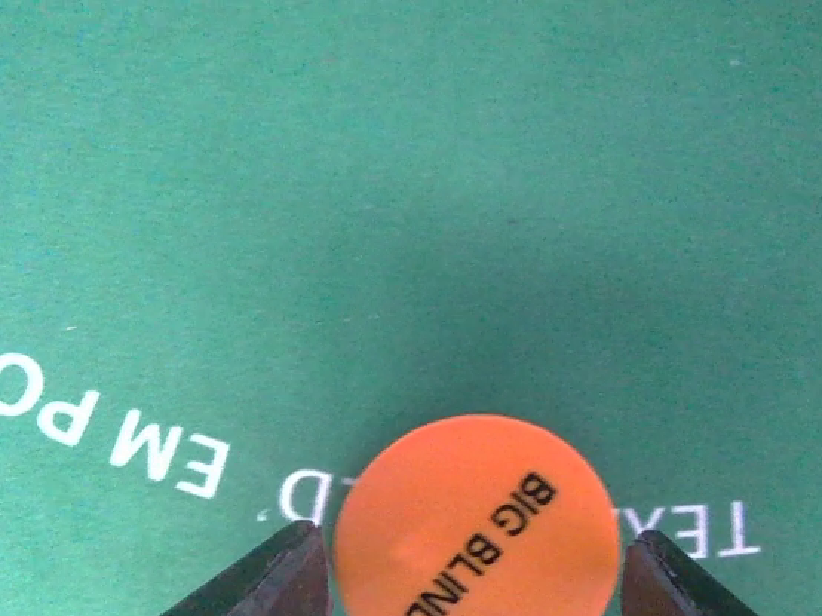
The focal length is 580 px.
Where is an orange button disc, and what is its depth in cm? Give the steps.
Pixel: (477, 541)
Edges: (338, 586), (615, 516)
Size in pixels = √((615 − 338)² + (586 − 516)²) = 286 px
True size ≈ 4.9 cm
Depth = focal length × true size ÷ size in pixels = 580 × 4.9 ÷ 286 = 9.9 cm
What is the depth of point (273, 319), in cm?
9.8
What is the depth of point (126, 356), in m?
0.097
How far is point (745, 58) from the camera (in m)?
0.097
